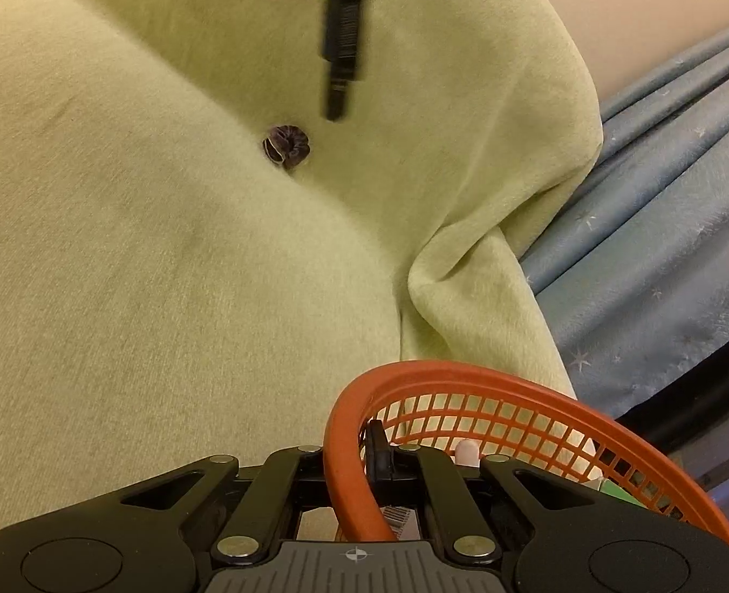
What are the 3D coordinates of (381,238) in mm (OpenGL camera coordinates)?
(26, 86, -600)

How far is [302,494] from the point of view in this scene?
3.50 inches

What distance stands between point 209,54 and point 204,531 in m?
0.561

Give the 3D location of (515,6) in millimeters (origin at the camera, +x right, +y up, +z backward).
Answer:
(188, 360, -379)

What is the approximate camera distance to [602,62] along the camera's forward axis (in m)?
0.508

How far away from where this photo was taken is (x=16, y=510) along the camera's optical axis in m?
0.116

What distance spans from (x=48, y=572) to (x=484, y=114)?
571 millimetres

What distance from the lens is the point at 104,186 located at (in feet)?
0.902

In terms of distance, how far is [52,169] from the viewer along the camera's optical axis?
236mm

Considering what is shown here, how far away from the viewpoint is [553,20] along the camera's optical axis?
397 mm

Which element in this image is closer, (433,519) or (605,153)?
(433,519)

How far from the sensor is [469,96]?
476mm

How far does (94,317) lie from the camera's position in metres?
0.214

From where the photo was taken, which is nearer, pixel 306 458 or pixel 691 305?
pixel 306 458

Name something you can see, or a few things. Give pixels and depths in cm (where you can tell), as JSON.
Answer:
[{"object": "blue-grey star-patterned curtain", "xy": [670, 203], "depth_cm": 41.2}, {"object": "blanket", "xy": [470, 284], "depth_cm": 48.2}, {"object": "orange mesh basket", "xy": [492, 408]}]

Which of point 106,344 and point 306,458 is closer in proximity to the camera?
point 306,458

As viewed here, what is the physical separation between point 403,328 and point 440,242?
0.421 ft

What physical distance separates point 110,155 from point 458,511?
0.376m
